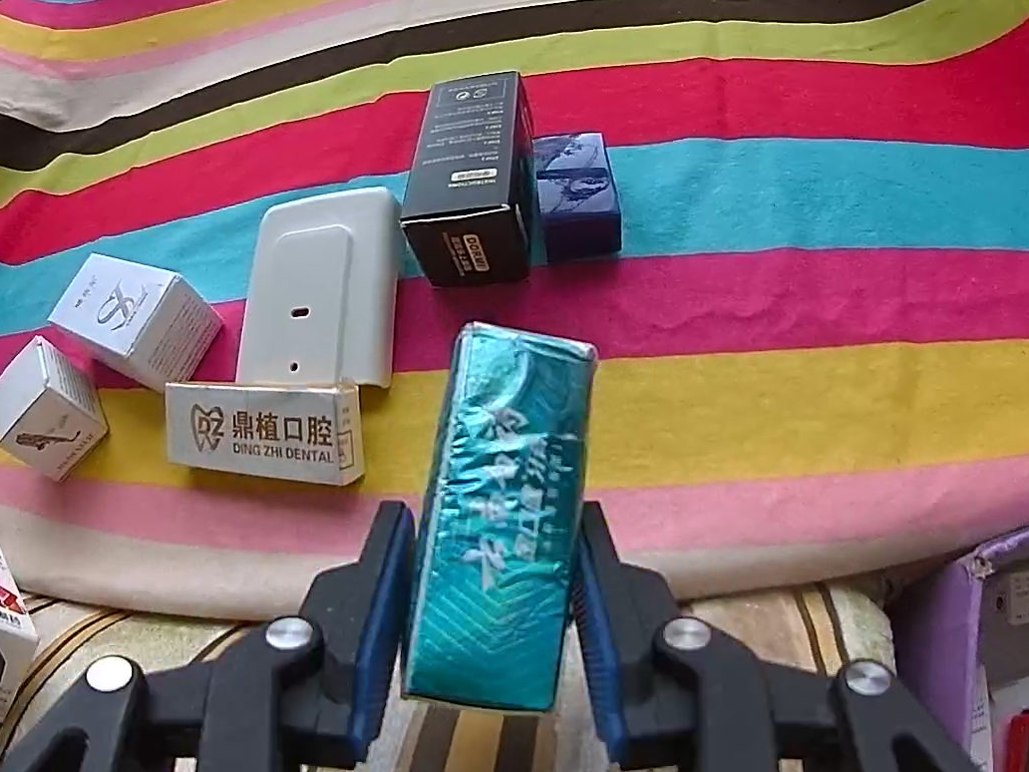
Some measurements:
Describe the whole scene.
A gripper with black and blue fingers holds a shiny teal box with white Chinese characters above a colourful striped cloth. On the cloth lie a black box, a dark blue box, small white boxes, a box marked DING ZHI DENTAL and a pale plastic piece with two small holes. Part of a purple container shows at the lower right.

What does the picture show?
A gripper holding a shiny teal box over a striped cloth with several small boxes on it.

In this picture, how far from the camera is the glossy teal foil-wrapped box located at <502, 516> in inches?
4.0 inches

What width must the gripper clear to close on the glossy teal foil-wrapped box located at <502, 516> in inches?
1.0 inches

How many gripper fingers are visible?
Two fingers.

